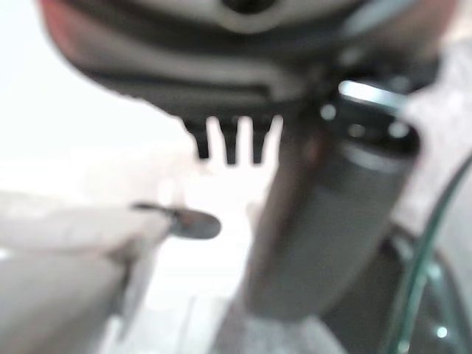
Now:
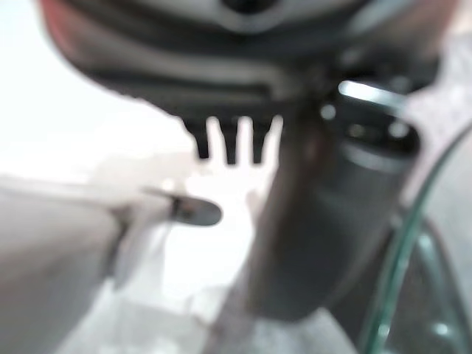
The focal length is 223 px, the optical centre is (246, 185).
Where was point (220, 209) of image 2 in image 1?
[219, 221]
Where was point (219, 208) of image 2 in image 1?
[218, 221]
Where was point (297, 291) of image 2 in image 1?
on the gripper
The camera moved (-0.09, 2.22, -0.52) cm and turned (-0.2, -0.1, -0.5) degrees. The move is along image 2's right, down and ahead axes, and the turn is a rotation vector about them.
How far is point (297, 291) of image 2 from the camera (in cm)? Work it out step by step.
Match in image 1: it moves with the camera, so can't triangulate
Depth ≈ 8.2 cm
